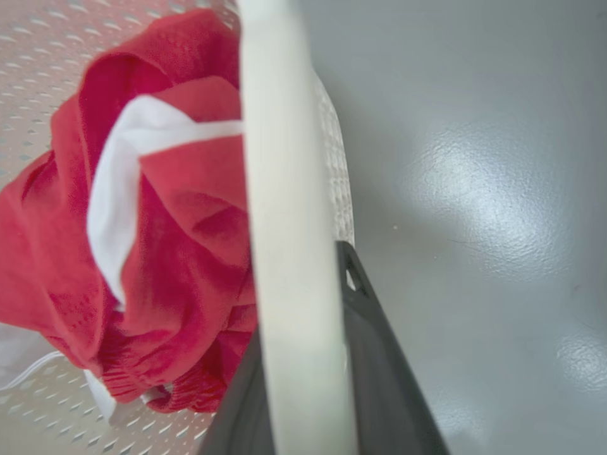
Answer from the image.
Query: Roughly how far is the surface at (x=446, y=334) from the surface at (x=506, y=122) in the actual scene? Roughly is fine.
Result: Approximately 14 cm.
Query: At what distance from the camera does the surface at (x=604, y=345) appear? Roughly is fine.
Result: Approximately 18 cm.
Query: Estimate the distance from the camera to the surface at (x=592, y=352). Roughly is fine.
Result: Approximately 18 cm.
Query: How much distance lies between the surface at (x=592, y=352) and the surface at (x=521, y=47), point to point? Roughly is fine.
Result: Approximately 18 cm.
